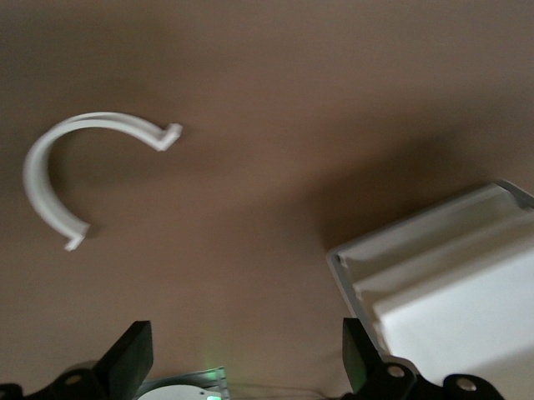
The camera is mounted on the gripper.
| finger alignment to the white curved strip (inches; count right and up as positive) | (-9.2, 1.9) |
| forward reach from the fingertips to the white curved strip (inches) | 7.4 |
